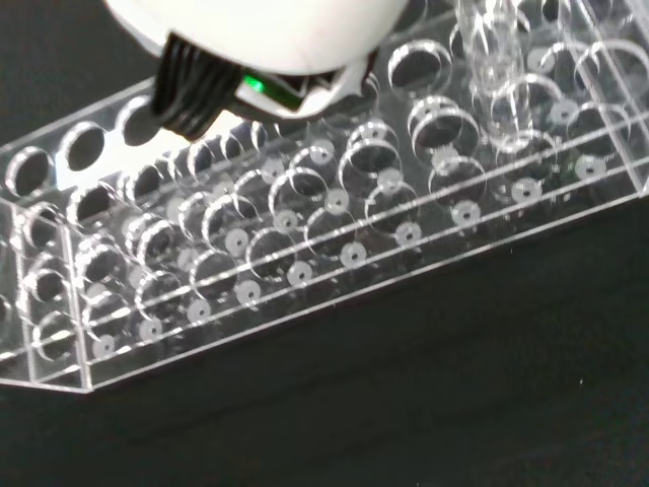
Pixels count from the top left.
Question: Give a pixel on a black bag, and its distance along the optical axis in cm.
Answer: Black bag not visible

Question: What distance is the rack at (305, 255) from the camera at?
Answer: About 26.3 centimeters

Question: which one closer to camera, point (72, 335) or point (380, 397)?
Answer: Point (380, 397)

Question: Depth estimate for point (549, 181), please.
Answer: About 24.2 centimeters

